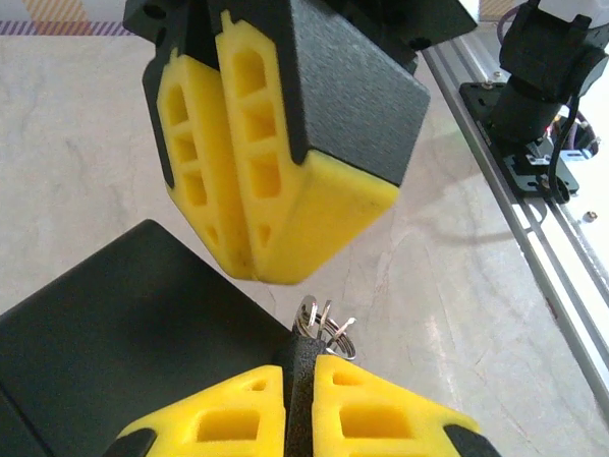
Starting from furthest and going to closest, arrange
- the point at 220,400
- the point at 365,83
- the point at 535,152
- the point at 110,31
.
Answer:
the point at 110,31
the point at 535,152
the point at 365,83
the point at 220,400

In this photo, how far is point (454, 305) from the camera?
33.9 cm

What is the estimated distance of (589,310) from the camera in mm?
342

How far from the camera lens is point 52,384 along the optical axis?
113 millimetres

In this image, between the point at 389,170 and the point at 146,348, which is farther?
the point at 146,348

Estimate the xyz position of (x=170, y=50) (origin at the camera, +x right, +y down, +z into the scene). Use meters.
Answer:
(-0.037, -0.050, 0.111)

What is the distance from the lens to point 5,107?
1.542 feet

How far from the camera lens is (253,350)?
0.418 ft

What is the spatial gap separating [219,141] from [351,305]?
0.249 m

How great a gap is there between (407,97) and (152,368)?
10.7 centimetres

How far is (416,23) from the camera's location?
0.113 m

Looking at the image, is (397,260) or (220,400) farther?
(397,260)

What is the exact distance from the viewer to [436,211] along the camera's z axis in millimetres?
404

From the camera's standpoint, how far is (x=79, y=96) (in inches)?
19.34

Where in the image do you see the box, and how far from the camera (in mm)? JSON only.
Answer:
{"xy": [97, 334], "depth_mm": 125}

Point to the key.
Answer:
(324, 324)

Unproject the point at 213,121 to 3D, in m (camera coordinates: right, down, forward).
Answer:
(-0.025, -0.029, 0.108)

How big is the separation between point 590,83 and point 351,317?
1.034 feet

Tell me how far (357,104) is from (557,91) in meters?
0.384
